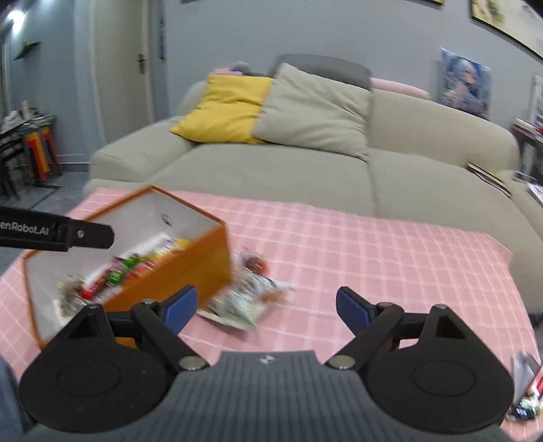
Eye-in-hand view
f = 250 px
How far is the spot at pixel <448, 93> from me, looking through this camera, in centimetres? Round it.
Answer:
roughly 92 cm
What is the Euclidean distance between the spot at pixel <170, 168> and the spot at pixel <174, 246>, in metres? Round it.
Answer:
roughly 0.52 m
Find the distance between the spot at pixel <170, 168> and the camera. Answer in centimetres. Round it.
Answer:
roughly 83 cm
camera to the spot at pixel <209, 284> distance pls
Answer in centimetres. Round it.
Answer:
roughly 36 cm
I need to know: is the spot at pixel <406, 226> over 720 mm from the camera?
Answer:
no
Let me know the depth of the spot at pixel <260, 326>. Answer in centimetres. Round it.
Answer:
roughly 34 cm
